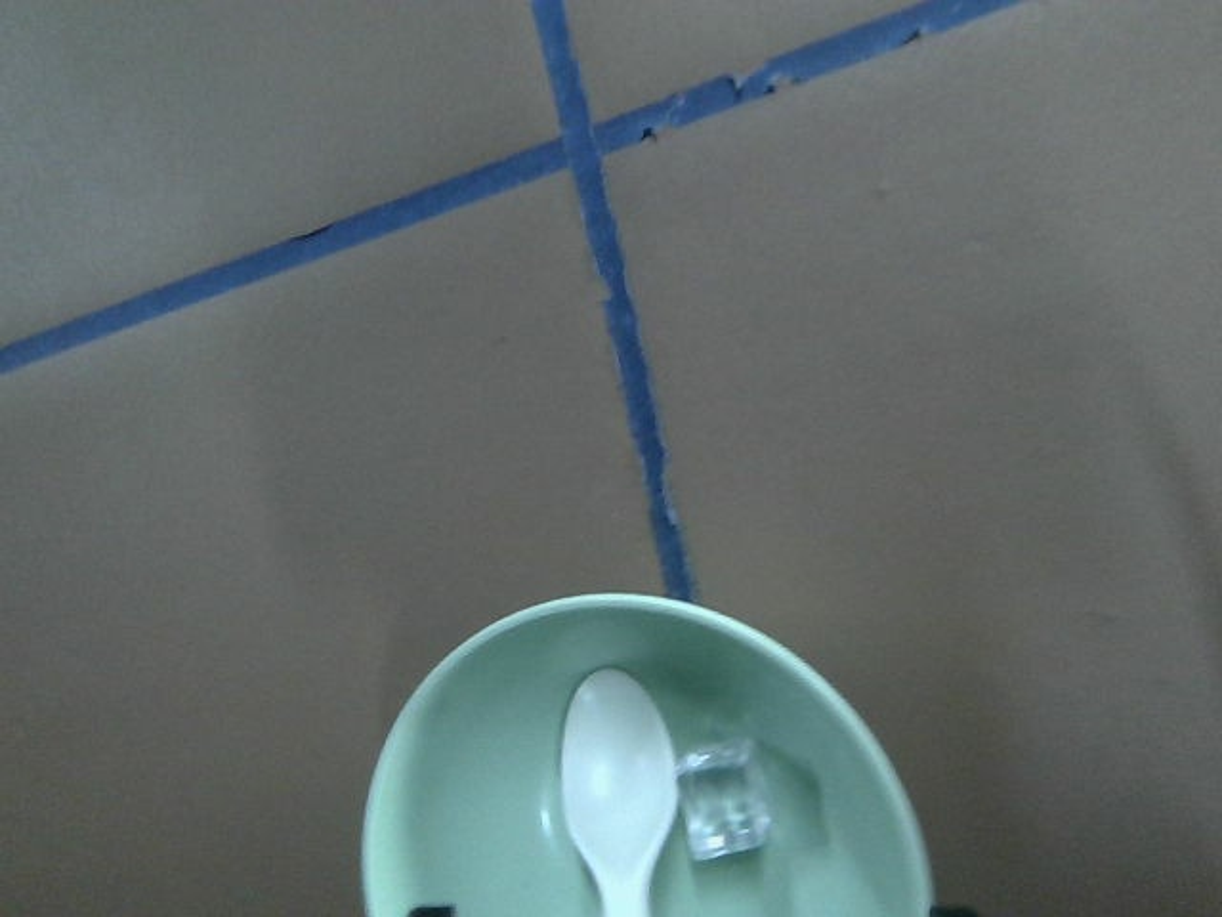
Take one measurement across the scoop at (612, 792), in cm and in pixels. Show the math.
True span: about 3.6 cm
Opposite edges: (562, 792), (676, 792)
Apparent span = 676 - 562 = 114 px
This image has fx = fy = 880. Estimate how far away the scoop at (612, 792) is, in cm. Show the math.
Distance = focal length * true span / apparent span = 880 * 3.6 / 114 = 27.8 cm
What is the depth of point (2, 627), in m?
0.35
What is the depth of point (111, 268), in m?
0.34
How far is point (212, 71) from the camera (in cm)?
32.6
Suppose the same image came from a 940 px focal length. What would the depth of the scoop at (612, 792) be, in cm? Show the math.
Distance = focal length * true span / apparent span = 940 * 3.6 / 114 = 29.7 cm
